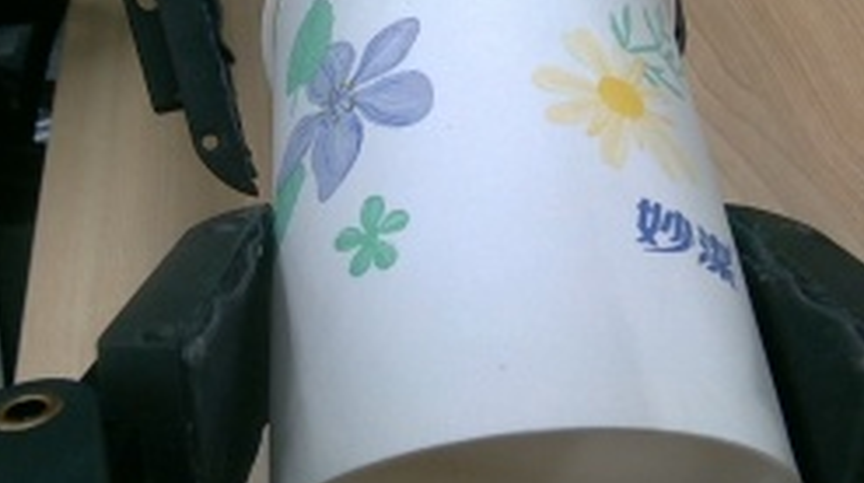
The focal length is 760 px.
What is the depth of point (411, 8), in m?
0.089
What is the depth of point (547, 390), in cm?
6.6
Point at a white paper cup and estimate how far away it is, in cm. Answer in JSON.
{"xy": [533, 463], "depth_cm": 6.9}
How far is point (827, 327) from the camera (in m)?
0.073
